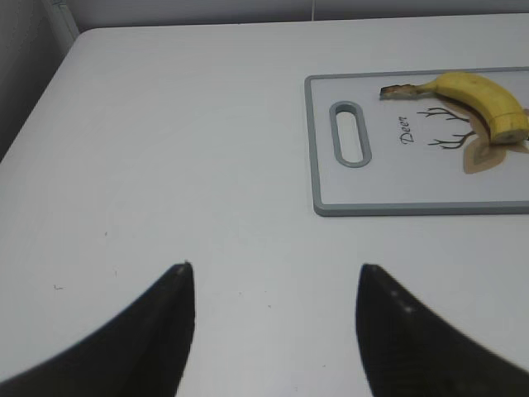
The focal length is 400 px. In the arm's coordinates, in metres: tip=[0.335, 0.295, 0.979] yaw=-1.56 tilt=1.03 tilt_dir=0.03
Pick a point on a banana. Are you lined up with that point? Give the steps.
Banana: pixel (497, 105)
Where the gripper would land if it went straight down: below the image
Offset right in the image: about 0.242 m
Offset up in the image: about 0.298 m
Image right, in the arm's axes = (cos(yaw), sin(yaw)) = (cos(-1.56), sin(-1.56)) = (0.011, -1.000)
Image up, in the arm's axes = (-sin(yaw), cos(yaw)) = (1.000, 0.011)
Move = offset right * image right + offset up * image up = 0.242 * (0.011, -1.000) + 0.298 * (1.000, 0.011) = (0.301, -0.239) m
New position = tip + move = (0.335, 0.295) + (0.301, -0.239) = (0.636, 0.056) m
Distance to move = sqrt(0.301^2 + (-0.239)^2) = 0.384 m
Lined up (within 0.02 m)? 0.384 >= 0.02, so no
